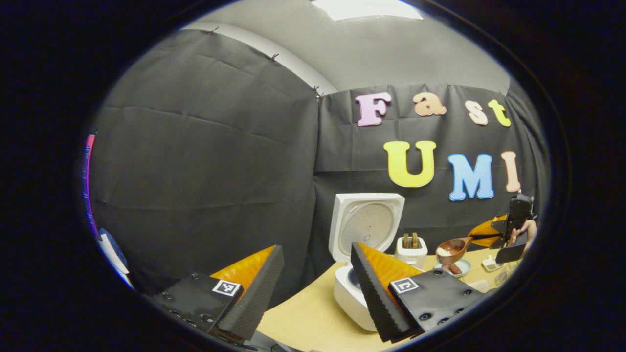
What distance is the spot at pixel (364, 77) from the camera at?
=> around 2254 millimetres
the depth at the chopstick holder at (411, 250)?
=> around 516 millimetres
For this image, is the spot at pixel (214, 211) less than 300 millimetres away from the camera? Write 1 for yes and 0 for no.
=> 0
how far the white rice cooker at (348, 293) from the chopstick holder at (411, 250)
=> around 377 millimetres
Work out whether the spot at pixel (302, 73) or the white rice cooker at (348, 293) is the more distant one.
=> the spot at pixel (302, 73)
